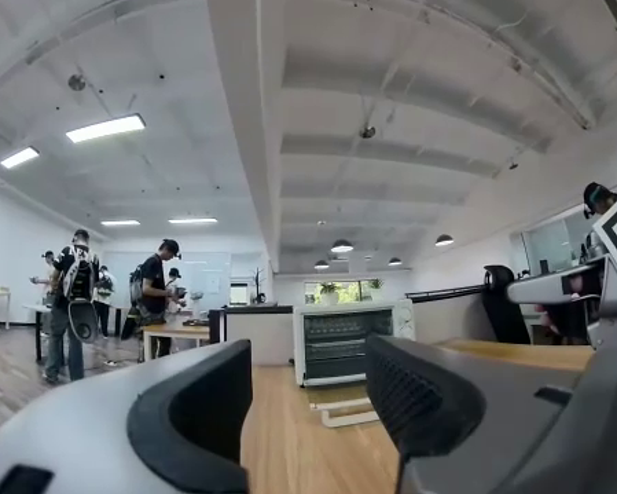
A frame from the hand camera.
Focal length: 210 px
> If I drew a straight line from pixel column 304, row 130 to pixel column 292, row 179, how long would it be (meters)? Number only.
1.31
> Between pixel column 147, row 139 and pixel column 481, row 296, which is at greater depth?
pixel column 147, row 139
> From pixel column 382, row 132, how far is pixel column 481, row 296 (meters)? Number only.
3.07
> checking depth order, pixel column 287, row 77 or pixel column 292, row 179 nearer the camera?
pixel column 287, row 77
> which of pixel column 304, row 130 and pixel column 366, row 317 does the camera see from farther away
pixel column 304, row 130
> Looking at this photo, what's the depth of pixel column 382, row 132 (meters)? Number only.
3.08
